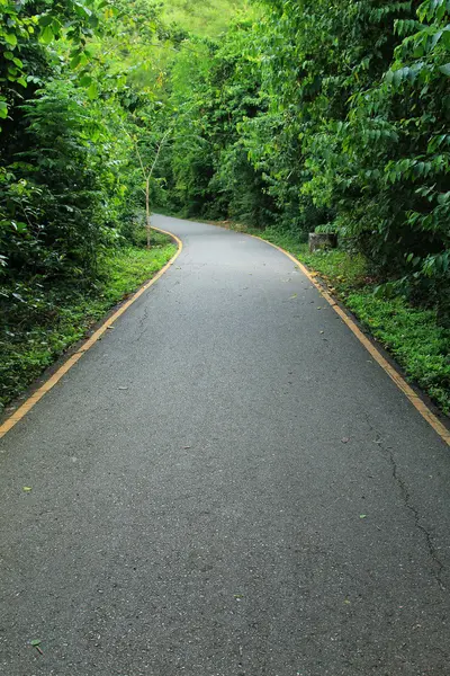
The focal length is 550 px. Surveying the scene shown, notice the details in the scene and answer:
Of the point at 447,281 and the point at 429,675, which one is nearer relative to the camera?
the point at 429,675

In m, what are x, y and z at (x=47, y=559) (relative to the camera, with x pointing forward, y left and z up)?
(3.30, 1.07, -1.33)

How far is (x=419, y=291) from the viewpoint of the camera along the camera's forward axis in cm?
918

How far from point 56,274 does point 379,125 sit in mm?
6114

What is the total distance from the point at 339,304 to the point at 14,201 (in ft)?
19.5

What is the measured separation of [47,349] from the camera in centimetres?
728

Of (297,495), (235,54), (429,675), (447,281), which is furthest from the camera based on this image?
(235,54)

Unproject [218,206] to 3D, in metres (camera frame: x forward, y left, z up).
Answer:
(39.72, 0.45, 9.49)

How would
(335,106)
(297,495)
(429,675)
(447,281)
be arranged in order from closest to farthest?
1. (429,675)
2. (297,495)
3. (447,281)
4. (335,106)

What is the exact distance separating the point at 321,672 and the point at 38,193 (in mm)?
8493

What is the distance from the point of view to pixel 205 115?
30328 millimetres

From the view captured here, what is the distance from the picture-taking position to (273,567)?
3221 millimetres

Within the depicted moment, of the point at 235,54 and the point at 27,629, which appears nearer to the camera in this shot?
the point at 27,629

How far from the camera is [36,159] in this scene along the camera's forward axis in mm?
10414

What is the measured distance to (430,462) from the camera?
4449 mm

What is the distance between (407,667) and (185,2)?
122 ft

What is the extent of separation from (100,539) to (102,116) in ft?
28.0

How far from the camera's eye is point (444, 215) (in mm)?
5449

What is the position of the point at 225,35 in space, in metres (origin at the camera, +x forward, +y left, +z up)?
(30.06, -0.03, 16.55)

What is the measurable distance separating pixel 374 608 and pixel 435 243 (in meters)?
7.49

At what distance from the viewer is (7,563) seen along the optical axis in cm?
328

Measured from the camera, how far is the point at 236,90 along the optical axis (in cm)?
2922

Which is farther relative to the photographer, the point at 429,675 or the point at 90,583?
the point at 90,583
